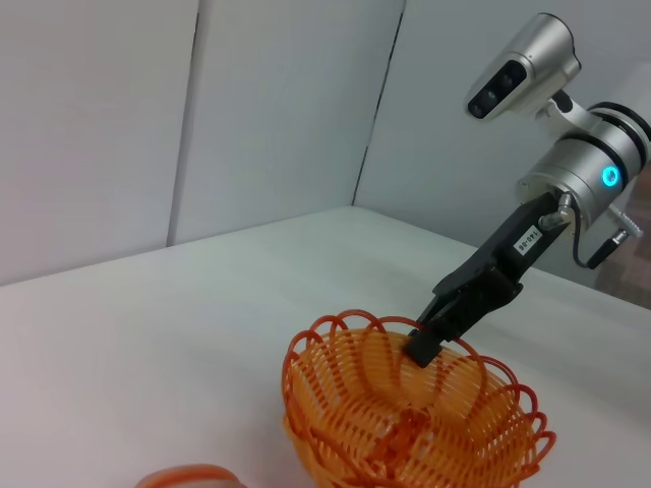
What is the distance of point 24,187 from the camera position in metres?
0.46

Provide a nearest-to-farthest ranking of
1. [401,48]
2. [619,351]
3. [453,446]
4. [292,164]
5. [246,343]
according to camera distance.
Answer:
[453,446], [246,343], [619,351], [292,164], [401,48]

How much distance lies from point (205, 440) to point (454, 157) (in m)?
0.64

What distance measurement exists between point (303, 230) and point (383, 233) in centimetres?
13.0

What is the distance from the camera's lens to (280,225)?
2.540ft

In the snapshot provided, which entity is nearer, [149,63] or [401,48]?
[149,63]

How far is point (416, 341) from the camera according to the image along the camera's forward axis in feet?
1.31

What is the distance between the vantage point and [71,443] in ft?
1.06

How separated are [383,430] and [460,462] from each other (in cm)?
4.6

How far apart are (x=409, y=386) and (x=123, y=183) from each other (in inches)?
11.88

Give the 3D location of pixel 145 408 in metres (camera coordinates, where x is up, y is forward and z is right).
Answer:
(-0.094, 0.364, -0.101)

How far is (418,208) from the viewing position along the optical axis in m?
0.93

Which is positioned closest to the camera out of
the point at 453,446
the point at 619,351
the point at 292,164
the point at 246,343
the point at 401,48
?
the point at 453,446

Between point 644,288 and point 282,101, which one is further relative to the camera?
point 644,288

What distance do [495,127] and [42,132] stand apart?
604mm

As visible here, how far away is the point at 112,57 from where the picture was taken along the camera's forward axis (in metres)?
0.48

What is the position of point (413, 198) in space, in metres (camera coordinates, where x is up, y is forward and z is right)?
(0.072, 0.929, 0.142)

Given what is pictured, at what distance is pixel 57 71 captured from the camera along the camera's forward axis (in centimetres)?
44.4

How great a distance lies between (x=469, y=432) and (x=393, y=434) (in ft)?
0.17

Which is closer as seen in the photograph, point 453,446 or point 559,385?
point 453,446

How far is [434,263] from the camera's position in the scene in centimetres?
76.5

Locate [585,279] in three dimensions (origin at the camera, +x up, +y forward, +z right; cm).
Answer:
(-4.6, 89.1, 38.0)

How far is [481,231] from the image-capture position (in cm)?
89.5
